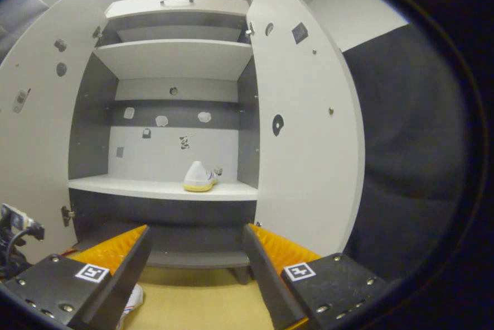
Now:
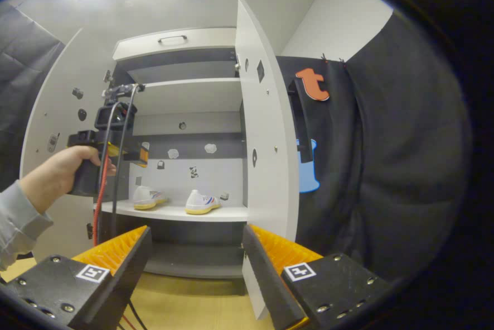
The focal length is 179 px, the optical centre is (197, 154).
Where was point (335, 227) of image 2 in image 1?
hidden
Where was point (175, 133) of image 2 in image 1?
[165, 98]
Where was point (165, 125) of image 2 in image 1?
[154, 89]
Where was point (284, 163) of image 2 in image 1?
[348, 126]
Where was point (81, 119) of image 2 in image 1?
[59, 74]
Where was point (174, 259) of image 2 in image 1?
[168, 246]
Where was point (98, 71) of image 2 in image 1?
[88, 25]
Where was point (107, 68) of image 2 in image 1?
[97, 24]
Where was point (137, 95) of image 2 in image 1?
[128, 54]
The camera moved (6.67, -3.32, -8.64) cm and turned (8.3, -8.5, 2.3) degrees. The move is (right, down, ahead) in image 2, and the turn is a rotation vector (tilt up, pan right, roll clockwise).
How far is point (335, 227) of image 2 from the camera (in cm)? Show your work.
In image 1: hidden, so can't triangulate
Depth by eye ≈ 75.2 cm
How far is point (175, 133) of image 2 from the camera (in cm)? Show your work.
In image 1: (165, 98)
Lens distortion: too large to triangulate
Depth by eye ≈ 80.2 cm
